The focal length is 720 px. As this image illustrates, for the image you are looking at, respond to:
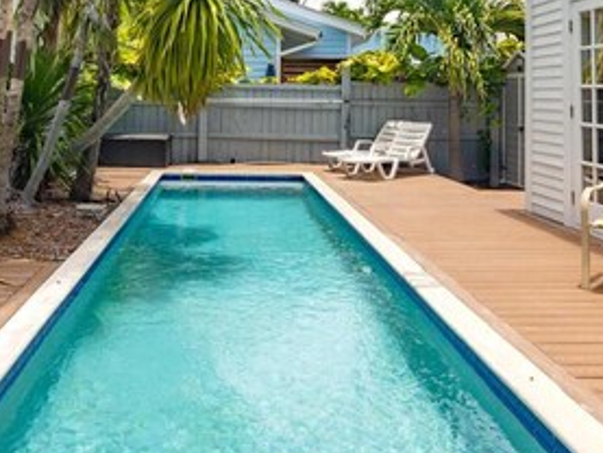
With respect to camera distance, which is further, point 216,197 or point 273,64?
point 273,64

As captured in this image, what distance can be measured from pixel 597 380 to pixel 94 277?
141 inches

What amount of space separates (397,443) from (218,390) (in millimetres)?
918

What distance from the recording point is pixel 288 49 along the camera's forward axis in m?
17.8

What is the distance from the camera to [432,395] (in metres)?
3.52

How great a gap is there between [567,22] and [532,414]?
503 centimetres

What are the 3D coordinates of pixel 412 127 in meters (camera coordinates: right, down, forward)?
(1.87, -1.71, 12.24)

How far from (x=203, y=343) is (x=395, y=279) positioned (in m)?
1.67

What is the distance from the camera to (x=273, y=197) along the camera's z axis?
10642mm

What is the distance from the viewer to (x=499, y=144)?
12.5m

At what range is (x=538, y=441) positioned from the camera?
2.83 meters

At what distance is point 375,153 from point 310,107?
2.07 metres

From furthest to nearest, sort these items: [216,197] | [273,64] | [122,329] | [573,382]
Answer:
[273,64], [216,197], [122,329], [573,382]

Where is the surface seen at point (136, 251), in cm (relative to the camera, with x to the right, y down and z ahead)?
(-154, 22, 666)

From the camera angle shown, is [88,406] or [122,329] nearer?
[88,406]

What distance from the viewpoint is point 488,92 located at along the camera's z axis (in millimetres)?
12186

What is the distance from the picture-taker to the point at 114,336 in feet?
14.1

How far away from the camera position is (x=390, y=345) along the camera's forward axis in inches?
166

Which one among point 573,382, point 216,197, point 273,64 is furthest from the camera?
point 273,64

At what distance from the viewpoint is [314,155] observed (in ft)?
45.1

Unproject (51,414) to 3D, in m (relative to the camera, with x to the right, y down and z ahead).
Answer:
(-1.11, 0.82, 3.23)

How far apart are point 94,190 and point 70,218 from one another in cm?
222

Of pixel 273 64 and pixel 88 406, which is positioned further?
pixel 273 64
